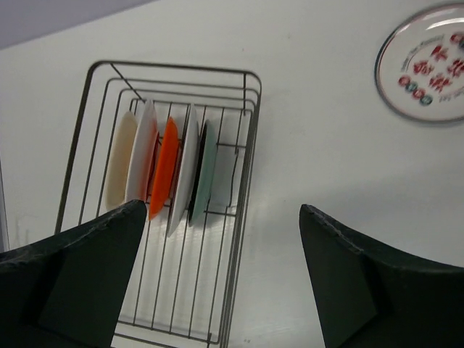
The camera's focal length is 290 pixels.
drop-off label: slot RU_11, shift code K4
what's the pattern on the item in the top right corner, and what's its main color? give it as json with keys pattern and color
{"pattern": "floral", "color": "red"}

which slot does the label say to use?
the label says to use slot RU_11.

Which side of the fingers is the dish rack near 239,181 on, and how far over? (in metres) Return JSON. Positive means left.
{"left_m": -0.016}

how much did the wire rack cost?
can't tell what the rack cost just from a photo.

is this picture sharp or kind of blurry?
kind of blurry

